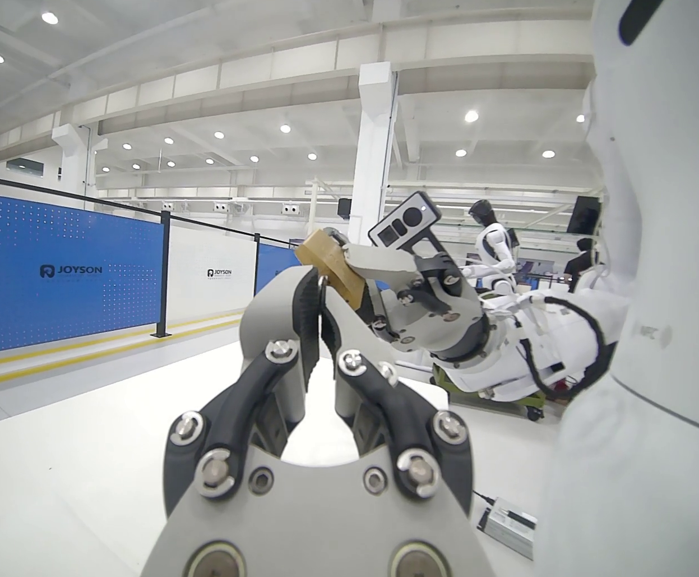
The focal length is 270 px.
Tell me the distance between point (x=226, y=75) and point (x=364, y=77). Answer in m. Number only.
3.93
Taking depth into account, what's the distance between point (x=297, y=55) and point (x=342, y=104)? Answer in m. Number only.
1.56
Estimate the distance between the camera and point (x=78, y=255). Answer in m. Number only.
1.61
Check whether point (x=364, y=77) lies at a greater depth than point (x=226, y=75). Write 1 for yes and 0 for no.
0
Estimate the camera's range to point (x=297, y=55). Answer in m. Number only.
6.37
Out of point (x=342, y=104) and point (x=297, y=174), which is closer in?
point (x=342, y=104)
Range to point (x=332, y=34)? Answer in m. Number only.
6.20
Report the point-to-point distance between point (x=297, y=174) and point (x=78, y=255). Answer in m. Number only.
7.88
